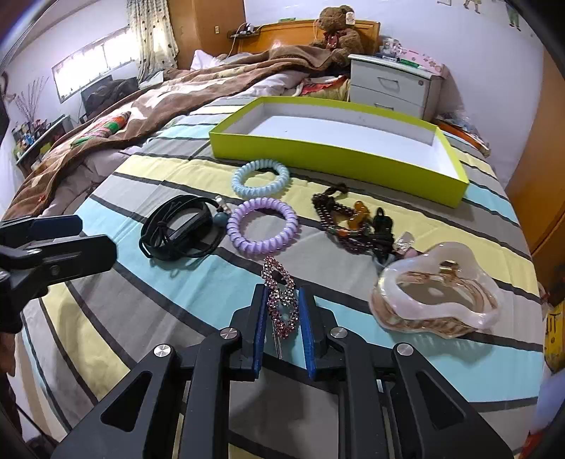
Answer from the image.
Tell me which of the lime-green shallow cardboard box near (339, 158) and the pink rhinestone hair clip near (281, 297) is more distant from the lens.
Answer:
lime-green shallow cardboard box
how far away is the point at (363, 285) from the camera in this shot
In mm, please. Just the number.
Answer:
130
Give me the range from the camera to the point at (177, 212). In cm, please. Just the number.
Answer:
18.4
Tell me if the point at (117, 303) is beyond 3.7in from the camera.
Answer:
yes
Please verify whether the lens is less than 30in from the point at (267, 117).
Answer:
yes
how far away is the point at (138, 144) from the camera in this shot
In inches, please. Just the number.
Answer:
18.5
